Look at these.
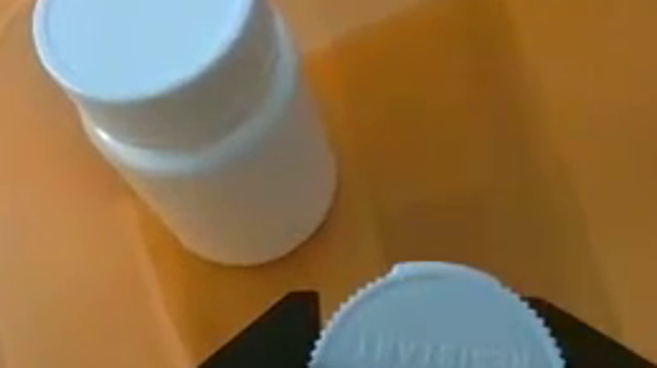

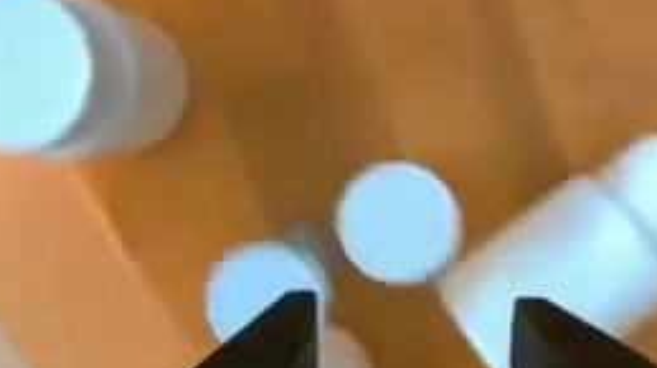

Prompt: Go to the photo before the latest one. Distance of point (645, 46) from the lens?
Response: 19.2 centimeters

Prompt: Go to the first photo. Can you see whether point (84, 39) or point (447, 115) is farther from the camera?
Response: point (447, 115)

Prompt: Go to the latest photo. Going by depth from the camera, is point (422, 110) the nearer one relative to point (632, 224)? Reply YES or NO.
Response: NO

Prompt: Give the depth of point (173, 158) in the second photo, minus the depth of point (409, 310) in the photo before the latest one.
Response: 15.8 centimeters

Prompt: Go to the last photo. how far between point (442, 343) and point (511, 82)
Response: 7.7 centimeters

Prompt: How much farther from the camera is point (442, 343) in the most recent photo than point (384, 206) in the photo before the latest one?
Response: 5.1 centimeters

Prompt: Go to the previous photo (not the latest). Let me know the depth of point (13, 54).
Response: 22.1 centimeters

